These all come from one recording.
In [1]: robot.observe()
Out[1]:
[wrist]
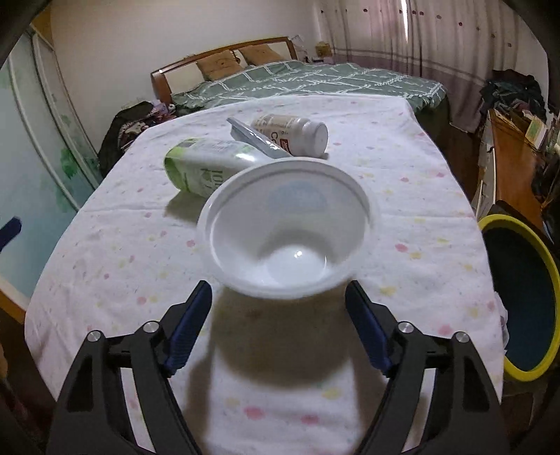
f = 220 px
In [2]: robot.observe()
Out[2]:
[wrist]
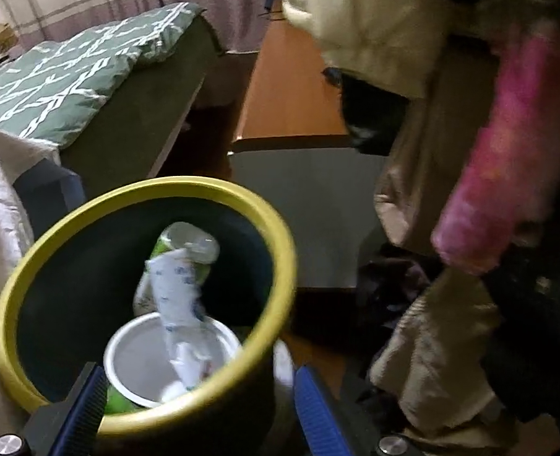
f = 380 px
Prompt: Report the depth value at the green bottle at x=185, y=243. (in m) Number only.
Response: 0.312

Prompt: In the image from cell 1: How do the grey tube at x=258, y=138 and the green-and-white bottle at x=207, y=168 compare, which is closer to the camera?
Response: green-and-white bottle

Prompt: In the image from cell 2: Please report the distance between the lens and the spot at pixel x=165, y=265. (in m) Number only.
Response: 0.273

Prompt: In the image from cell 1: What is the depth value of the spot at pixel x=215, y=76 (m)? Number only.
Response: 1.738

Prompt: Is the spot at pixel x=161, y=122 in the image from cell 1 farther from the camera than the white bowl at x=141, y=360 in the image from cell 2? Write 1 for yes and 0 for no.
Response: 1

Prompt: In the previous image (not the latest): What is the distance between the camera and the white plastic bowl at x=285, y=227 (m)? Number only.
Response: 0.138

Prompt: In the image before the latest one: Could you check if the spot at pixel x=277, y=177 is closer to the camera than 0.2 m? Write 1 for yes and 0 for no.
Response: 1

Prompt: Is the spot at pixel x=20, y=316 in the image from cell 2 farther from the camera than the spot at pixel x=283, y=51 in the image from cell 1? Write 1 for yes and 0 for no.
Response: 0

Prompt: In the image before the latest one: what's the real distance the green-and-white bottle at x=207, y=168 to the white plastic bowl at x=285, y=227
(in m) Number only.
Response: 0.088

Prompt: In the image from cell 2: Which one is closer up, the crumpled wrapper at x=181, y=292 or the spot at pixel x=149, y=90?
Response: crumpled wrapper at x=181, y=292

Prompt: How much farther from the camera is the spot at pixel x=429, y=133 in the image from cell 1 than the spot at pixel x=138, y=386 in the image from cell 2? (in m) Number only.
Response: 0.781

